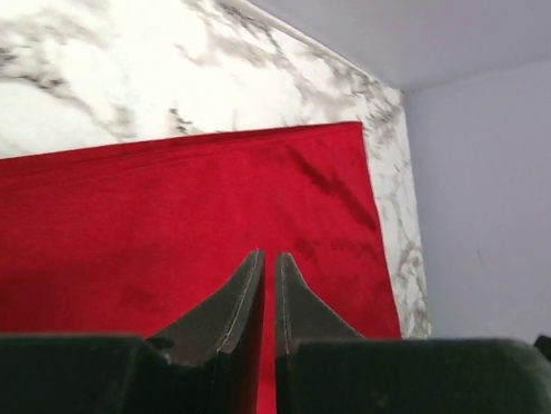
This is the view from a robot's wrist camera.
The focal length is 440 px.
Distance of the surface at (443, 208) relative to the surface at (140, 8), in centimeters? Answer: 53.7 cm
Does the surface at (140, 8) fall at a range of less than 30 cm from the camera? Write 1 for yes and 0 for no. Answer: 1
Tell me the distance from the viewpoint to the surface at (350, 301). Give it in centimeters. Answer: 39.9 cm
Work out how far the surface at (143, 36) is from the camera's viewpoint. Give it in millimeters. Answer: 226 mm
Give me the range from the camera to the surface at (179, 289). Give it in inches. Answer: 8.9 in
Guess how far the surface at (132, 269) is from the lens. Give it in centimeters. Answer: 20.2 cm
